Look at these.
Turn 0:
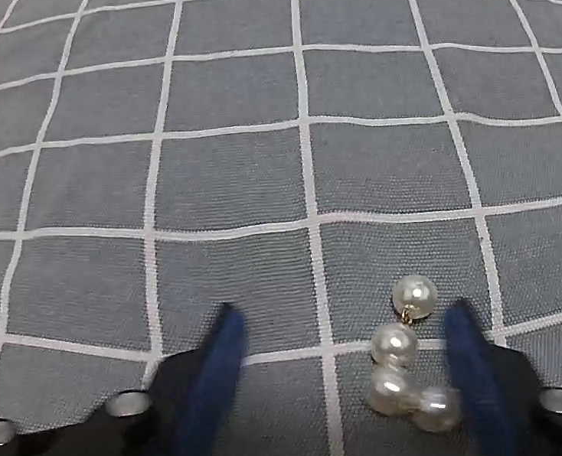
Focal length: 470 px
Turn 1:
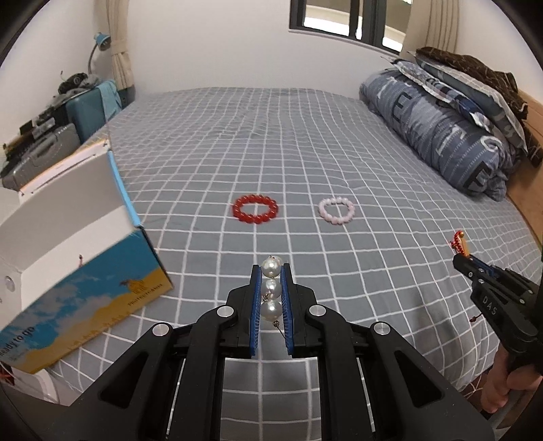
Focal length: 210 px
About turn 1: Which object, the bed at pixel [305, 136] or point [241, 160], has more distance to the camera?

bed at pixel [305, 136]

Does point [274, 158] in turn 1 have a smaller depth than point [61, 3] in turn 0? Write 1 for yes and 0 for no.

0

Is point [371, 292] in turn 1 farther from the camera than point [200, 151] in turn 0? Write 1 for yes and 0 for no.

1

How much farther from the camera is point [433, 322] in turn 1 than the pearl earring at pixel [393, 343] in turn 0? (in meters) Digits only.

0.100

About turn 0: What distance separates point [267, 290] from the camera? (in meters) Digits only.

0.123

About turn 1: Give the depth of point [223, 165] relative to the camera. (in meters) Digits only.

0.481

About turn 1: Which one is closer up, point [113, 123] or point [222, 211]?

point [222, 211]

